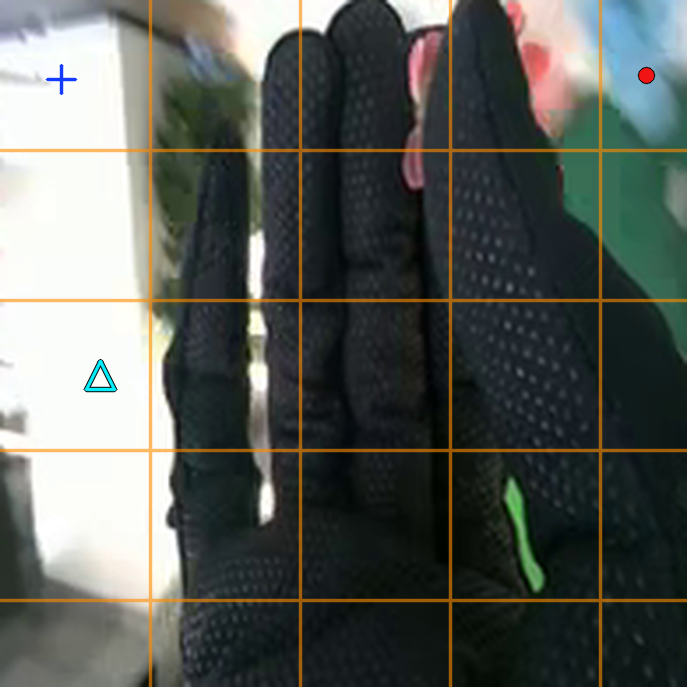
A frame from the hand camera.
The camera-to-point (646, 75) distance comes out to 0.15m.
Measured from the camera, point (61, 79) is 2.55m away.
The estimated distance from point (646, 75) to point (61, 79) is 3.23m.
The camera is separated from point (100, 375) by 2.76m.
